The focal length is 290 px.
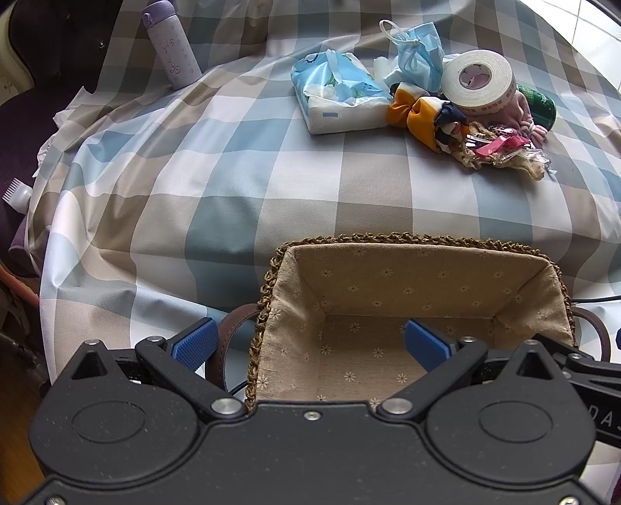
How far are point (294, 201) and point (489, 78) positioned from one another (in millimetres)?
245

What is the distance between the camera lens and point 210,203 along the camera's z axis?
241 mm

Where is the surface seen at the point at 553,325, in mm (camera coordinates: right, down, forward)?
(186, 56, 161)

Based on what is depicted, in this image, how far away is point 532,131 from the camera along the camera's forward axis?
0.236 metres

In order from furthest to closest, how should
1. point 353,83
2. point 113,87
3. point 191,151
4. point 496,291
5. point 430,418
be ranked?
point 113,87 > point 191,151 > point 353,83 > point 496,291 > point 430,418

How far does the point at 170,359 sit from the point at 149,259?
0.602 feet

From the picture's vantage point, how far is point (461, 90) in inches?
9.69

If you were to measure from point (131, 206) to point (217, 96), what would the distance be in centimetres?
19.7

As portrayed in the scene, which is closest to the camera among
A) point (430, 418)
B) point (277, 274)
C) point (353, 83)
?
point (430, 418)

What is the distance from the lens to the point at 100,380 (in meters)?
0.058

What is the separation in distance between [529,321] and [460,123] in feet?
0.611

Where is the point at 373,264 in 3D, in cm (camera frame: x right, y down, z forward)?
(4.4, 0.8, 20.6)

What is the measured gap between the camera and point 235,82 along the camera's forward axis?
1.191 feet

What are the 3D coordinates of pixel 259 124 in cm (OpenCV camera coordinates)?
(-6.1, -14.4, 30.0)

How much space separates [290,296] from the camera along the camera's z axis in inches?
7.68

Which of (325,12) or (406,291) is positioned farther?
(325,12)

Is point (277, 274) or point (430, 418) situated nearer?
point (430, 418)

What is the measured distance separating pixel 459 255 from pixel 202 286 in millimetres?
204

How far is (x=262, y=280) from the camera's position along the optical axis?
0.740 feet

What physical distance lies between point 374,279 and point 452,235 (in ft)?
0.239

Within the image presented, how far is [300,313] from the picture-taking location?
20.8 cm

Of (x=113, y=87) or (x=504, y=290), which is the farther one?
(x=113, y=87)

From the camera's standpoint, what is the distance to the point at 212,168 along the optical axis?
264mm
